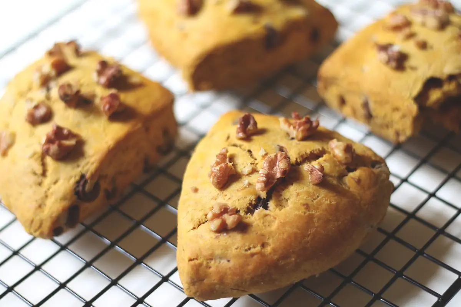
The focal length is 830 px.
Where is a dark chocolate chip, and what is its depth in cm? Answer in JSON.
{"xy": [83, 191], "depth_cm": 32.3}
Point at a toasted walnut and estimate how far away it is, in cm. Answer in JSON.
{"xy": [272, 170], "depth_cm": 30.3}
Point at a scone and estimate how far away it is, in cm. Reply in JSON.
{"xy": [272, 203], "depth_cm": 29.9}
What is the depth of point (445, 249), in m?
0.319
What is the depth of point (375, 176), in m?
0.311
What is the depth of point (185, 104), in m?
0.391
